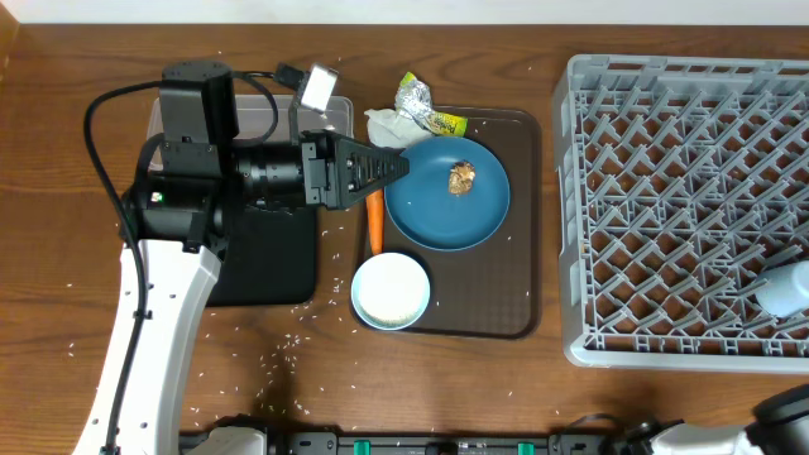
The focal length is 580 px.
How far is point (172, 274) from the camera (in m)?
0.440
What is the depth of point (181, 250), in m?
0.445
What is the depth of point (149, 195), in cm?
46.3
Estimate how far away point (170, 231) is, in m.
0.451
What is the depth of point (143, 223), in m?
0.454
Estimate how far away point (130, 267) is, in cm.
44.1
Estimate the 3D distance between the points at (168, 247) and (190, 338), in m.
0.074
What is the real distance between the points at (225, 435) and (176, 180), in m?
0.326
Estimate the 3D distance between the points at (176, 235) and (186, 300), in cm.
5.1
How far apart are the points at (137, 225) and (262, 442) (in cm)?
33.9
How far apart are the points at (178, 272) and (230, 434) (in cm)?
30.1
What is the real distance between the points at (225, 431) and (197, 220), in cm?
32.8
